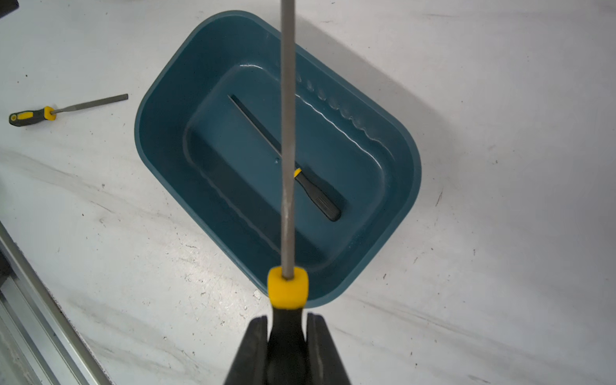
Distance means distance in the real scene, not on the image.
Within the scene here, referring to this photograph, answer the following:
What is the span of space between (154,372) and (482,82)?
0.439 m

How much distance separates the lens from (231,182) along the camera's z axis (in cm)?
28.7

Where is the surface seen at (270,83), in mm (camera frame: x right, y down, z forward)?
(-43, -114, 288)

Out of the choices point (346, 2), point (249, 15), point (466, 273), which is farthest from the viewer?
point (346, 2)

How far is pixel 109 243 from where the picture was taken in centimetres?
30.3

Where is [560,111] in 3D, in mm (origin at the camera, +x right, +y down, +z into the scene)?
(227, -69, 255)

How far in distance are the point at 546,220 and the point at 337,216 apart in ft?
0.592

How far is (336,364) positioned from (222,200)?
0.769 feet

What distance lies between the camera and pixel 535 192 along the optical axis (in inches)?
9.90

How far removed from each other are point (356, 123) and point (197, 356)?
0.913 feet

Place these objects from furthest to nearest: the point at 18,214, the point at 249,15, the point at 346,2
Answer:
the point at 18,214, the point at 346,2, the point at 249,15

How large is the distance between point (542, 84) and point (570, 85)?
21 millimetres

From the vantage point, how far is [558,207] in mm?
248

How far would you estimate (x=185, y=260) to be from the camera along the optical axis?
0.289m

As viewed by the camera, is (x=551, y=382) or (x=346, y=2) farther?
(x=346, y=2)

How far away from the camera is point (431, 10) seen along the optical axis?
0.278 metres

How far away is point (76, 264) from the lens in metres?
0.306

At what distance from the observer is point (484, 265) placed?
0.251 metres

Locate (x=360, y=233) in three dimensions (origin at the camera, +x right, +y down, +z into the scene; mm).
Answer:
(49, 36, 259)

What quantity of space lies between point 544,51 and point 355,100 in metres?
0.196

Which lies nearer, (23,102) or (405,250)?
(405,250)

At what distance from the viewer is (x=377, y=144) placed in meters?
0.259

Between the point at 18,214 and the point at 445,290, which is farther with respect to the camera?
the point at 18,214
